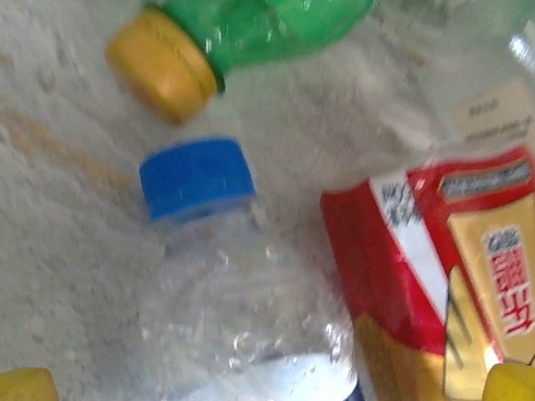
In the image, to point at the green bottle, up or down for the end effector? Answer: up
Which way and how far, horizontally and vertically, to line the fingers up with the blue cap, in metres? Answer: left: 0.018, up: 0.037
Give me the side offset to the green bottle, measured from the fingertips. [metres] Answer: left: 0.011
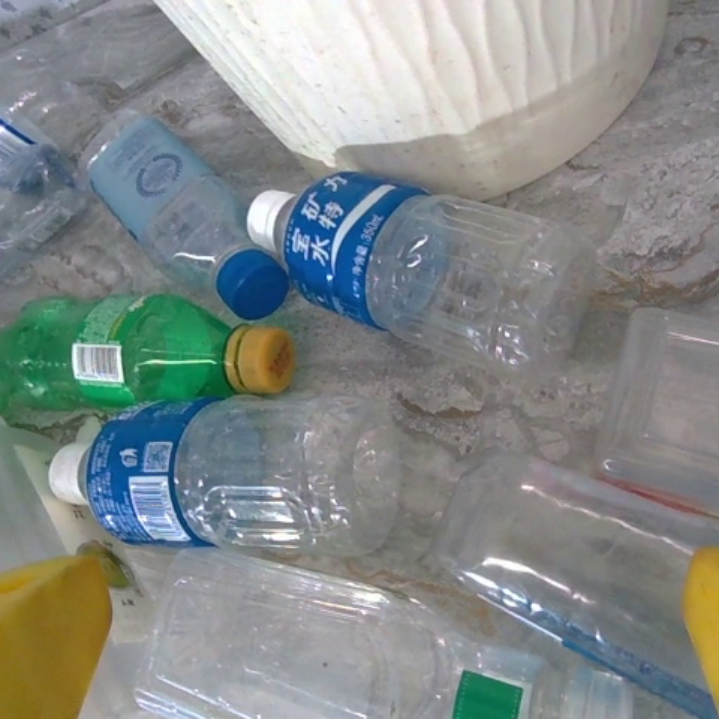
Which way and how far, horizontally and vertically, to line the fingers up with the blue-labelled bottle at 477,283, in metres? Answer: right: 0.030, up: 0.008
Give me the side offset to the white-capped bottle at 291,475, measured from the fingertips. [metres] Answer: left: 0.036
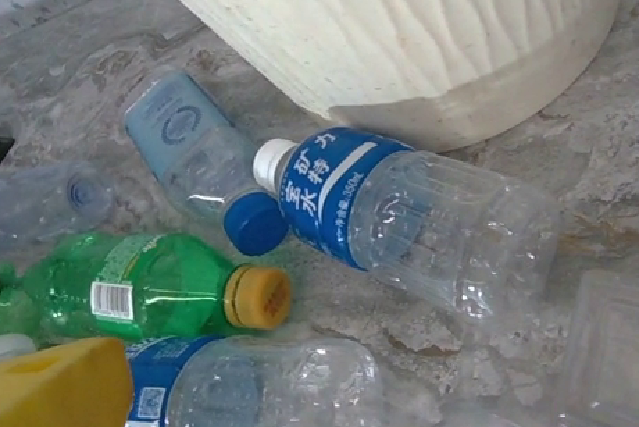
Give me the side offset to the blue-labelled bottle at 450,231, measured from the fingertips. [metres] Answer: right: 0.022
